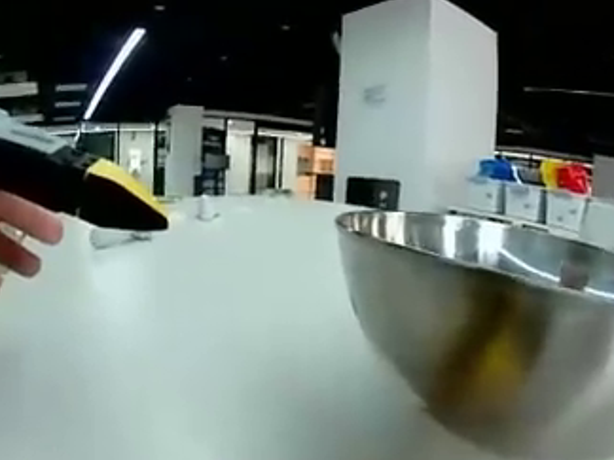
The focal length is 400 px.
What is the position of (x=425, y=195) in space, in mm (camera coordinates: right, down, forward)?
(832, -265, 2759)

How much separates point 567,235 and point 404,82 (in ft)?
5.389

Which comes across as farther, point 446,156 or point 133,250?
point 446,156

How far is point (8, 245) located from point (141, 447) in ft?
0.514

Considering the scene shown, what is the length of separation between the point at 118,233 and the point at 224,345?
43.9 centimetres

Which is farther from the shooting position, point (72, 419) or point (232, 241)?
point (232, 241)

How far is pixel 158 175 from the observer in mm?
6117

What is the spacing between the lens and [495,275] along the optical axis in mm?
86

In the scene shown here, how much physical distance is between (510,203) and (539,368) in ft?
8.640

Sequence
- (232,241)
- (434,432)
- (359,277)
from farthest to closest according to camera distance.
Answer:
(232,241) > (434,432) > (359,277)

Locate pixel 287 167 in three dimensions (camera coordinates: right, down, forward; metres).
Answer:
(-0.280, -0.922, 5.813)

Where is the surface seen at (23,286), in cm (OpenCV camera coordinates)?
(-30.2, 4.4, 34.8)

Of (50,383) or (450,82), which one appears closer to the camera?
(50,383)

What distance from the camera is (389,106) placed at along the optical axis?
304.5 cm

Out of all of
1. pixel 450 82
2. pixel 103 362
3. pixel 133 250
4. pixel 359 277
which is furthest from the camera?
pixel 450 82

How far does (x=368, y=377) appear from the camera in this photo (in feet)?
0.698

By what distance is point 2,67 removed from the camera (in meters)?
3.859

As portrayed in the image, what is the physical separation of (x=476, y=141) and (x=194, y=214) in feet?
9.039

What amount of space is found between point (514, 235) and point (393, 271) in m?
0.153

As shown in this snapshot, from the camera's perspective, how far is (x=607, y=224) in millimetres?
1130

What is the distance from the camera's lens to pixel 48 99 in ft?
16.572

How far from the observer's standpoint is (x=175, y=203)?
1320mm

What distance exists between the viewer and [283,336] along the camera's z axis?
0.871 feet
